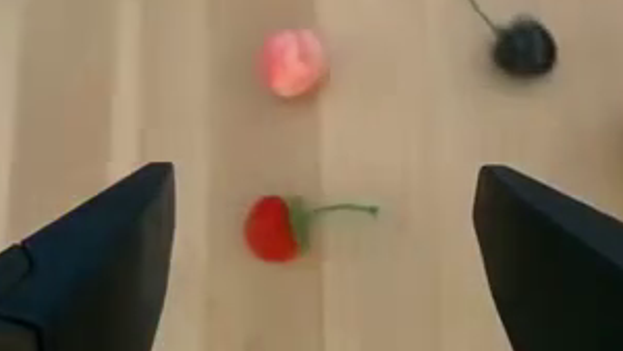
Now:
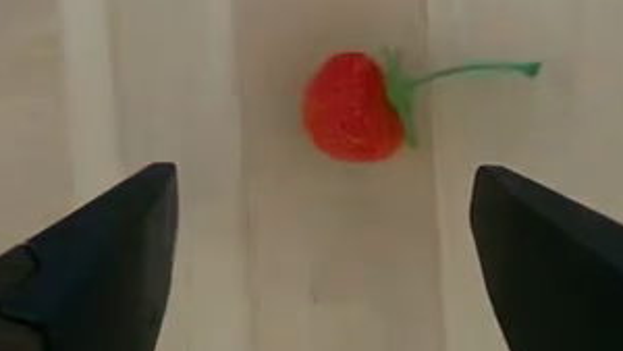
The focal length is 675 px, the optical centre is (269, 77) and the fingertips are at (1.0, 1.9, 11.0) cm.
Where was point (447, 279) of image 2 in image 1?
[326, 344]
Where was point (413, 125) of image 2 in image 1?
[308, 241]
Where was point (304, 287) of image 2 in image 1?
[241, 345]
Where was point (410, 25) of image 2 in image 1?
[308, 183]
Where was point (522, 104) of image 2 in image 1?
[370, 233]
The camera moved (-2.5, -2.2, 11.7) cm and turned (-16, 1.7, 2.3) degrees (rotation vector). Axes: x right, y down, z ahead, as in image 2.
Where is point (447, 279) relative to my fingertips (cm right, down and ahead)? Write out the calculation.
Match in image 1: (326, 344)
Lens distortion: small
With the camera's turn undone = (326, 344) rotated by (16, -1.7, -2.3) degrees = (309, 141)
Parallax in x = 309 - 447 = -138 px
Pixels from centre = 309 - 269 = 40 px
Depth = (focal length * move right - pixels from centre * move ahead) / parallax = (675 * (-2.5) - 40 * 11.7) / (-138) = (-1687.5 - 468) / (-138) = -2155.5 / (-138) = 15.6 cm
Right of the camera = (x - centre x) * depth / focal length = (447 - 269) * 15.6 / 675 = 4.1 cm
Down from the camera = (y - centre y) * depth / focal length = (279 - 77) * 15.6 / 675 = 4.7 cm
Offset = (right, down, depth) - fingertips = (4.1, 4.7, 15.6) - (1.0, 1.9, 11.0) = (3.1, 2.8, 4.6) cm
If I closed now, would that point be between the fingertips? no
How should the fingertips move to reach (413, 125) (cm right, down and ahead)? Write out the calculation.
Match in image 1: (308, 241)
Lens distortion: small
With the camera's turn undone = (308, 241) rotated by (16, -1.7, -2.3) degrees = (290, 48)
Parallax in x = 290 - 413 = -123 px
Pixels from centre = 290 - 269 = 21 px
Depth = (focal length * move right - pixels from centre * move ahead) / parallax = (675 * (-2.5) - 21 * 11.7) / (-123) = (-1687.5 - 245.7) / (-123) = -1933.2 / (-123) = 15.7 cm
Right of the camera = (x - centre x) * depth / focal length = (413 - 269) * 15.7 / 675 = 3.3 cm
Down from the camera = (y - centre y) * depth / focal length = (125 - 77) * 15.7 / 675 = 1.1 cm
Offset = (right, down, depth) - fingertips = (3.3, 1.1, 15.7) - (1.0, 1.9, 11.0) = (2.3, -0.8, 4.7) cm
If I closed now, would that point be between the fingertips? no
